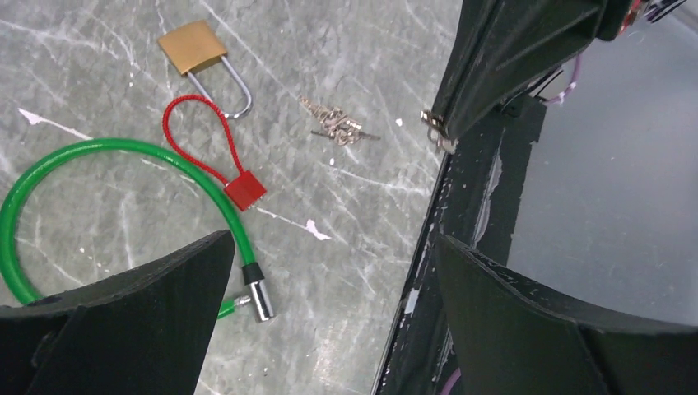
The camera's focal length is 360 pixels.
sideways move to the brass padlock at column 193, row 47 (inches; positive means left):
+6.4
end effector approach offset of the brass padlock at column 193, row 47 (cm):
28.5
